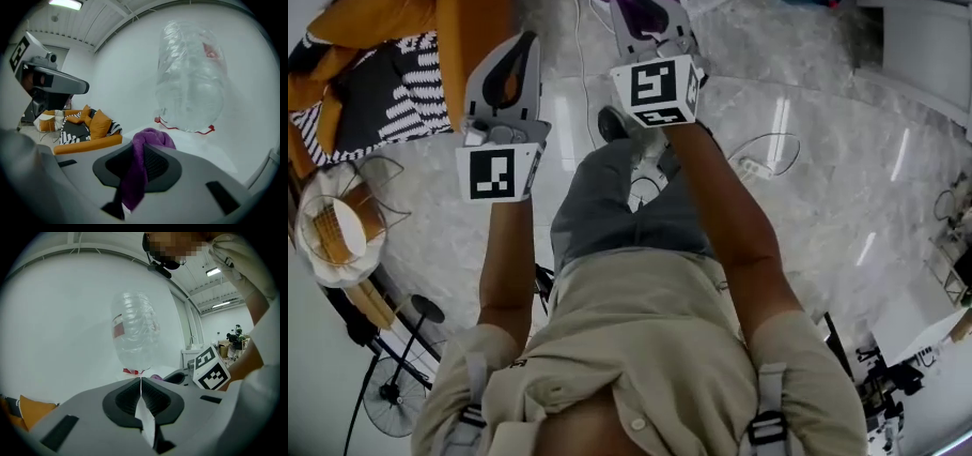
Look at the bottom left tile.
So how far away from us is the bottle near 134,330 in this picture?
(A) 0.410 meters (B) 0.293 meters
B
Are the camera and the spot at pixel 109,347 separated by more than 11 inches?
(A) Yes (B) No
A
